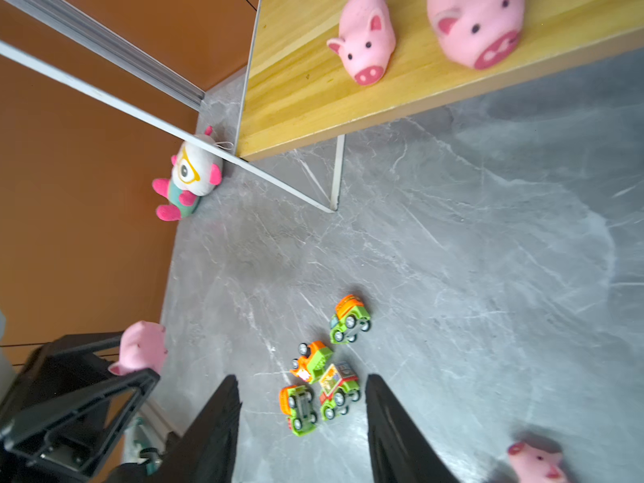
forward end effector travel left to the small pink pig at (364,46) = 0.113m
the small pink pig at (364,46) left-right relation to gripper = Right
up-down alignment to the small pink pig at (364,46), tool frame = Up 0.108m
